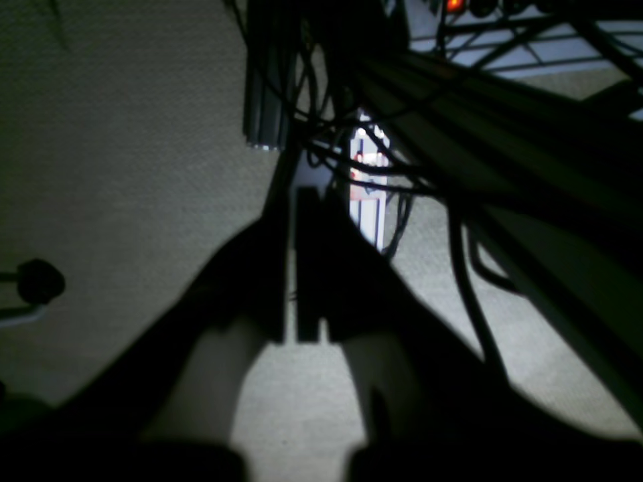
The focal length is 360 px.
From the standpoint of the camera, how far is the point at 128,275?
72.9 centimetres

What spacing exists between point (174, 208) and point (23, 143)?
261mm

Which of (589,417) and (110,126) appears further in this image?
(589,417)

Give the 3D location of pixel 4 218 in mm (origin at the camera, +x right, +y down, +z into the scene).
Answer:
(-594, -42, 650)

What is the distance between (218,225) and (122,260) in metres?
0.22

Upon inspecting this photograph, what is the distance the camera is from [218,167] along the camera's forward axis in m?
0.62

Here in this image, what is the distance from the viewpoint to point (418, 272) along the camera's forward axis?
2.600 feet

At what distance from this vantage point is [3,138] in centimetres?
57.7

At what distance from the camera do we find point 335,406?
0.96 meters

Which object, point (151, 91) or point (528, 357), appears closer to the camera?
point (151, 91)

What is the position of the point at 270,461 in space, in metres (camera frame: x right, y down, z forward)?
(-0.151, 0.653, 1.059)

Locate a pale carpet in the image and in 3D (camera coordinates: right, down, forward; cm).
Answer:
(72, 134), at (-41.0, -17.5, 58.1)

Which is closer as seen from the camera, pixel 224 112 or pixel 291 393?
pixel 224 112

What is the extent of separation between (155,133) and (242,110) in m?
0.15

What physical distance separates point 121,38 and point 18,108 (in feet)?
0.70

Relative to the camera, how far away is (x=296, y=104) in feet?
1.84

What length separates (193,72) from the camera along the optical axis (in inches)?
21.47

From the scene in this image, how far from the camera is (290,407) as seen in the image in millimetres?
952
